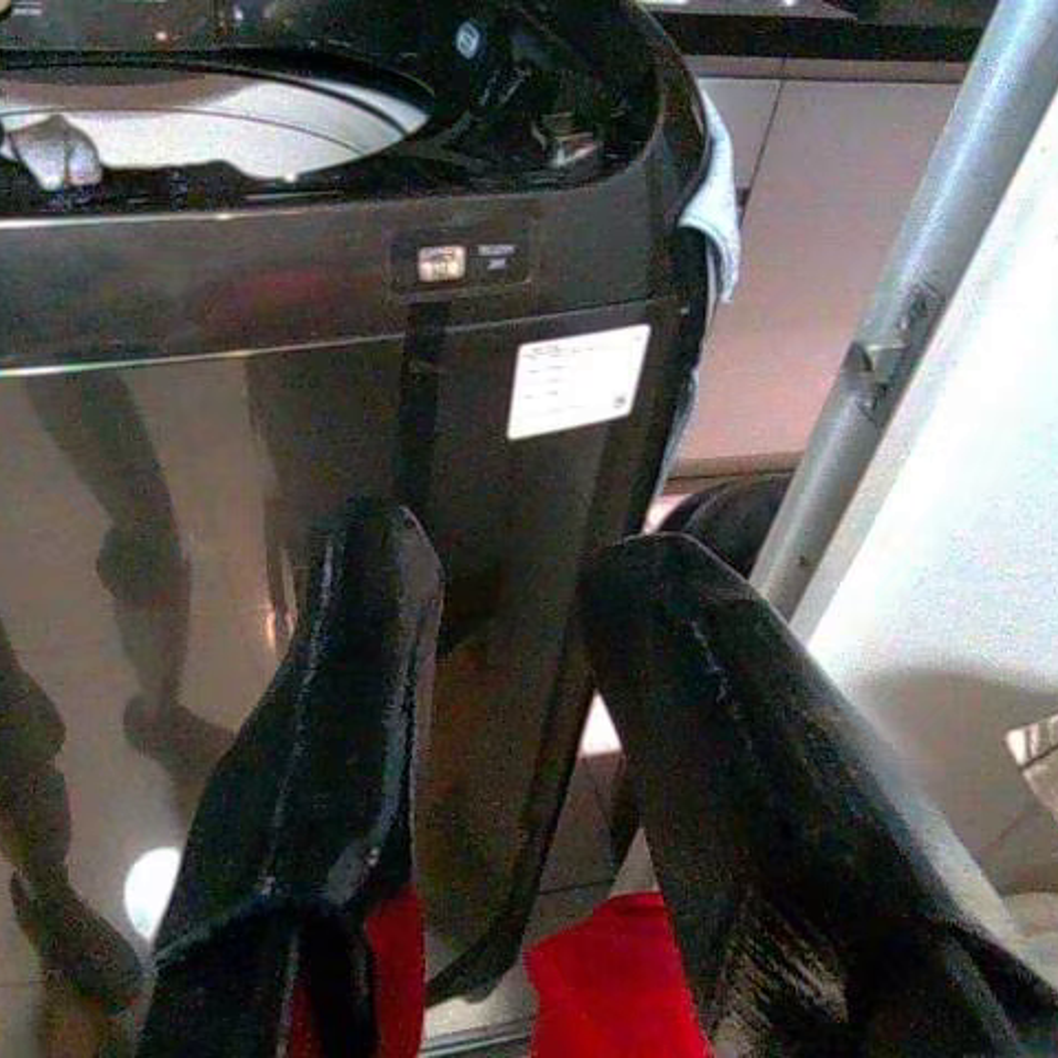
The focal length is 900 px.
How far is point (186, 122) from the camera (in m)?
0.733
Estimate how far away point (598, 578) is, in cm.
9.8
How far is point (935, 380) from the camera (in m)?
0.324
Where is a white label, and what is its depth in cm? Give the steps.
Location: (578, 380)
Endpoints: (511, 393), (640, 372)
Size in the image = √((640 − 511)² + (393 − 372)²) = 131 px
True size ≈ 5.7 cm
Depth = focal length × true size ÷ size in the image = 900 × 5.7 ÷ 131 = 39.2 cm
